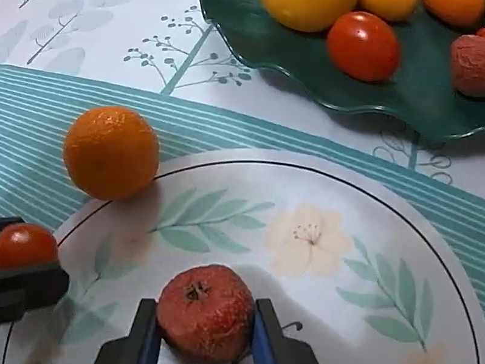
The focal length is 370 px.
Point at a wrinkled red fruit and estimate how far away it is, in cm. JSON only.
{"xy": [206, 310], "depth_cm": 10.5}
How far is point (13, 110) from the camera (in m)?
0.210
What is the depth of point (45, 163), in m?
0.182
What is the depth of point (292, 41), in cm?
18.1
